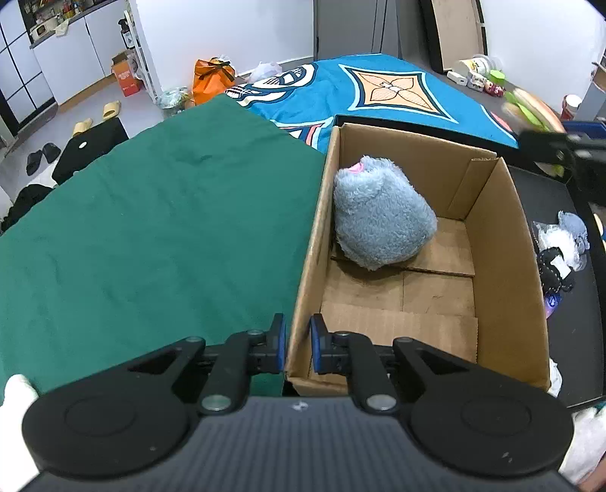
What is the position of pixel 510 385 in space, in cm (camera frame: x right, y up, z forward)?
(5.8, -3.6, 5.4)

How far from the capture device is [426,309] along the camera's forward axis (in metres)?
0.212

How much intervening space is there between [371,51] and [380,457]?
1424 millimetres

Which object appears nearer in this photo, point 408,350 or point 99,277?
point 408,350

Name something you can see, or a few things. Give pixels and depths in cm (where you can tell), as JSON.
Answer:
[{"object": "fluffy grey-blue plush", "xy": [382, 220], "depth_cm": 18.9}, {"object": "green cloth", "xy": [151, 226], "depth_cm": 28.6}, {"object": "black tray", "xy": [583, 288]}, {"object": "cardboard box", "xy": [504, 242], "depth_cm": 17.5}]

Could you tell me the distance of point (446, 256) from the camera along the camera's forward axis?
9.20 inches

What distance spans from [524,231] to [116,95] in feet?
7.032

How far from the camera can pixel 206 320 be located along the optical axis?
0.230 m

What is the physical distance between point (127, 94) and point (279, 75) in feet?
5.078

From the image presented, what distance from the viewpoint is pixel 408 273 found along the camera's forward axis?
0.232 metres

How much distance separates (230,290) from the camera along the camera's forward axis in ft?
0.802

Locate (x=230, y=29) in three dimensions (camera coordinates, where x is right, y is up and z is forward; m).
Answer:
(-0.316, 1.038, 0.973)

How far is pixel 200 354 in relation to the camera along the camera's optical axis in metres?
0.086

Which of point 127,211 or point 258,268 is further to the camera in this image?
point 127,211

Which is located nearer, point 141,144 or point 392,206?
point 392,206

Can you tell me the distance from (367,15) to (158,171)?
120.9cm

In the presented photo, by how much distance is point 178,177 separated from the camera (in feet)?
1.065

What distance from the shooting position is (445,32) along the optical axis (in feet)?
1.584
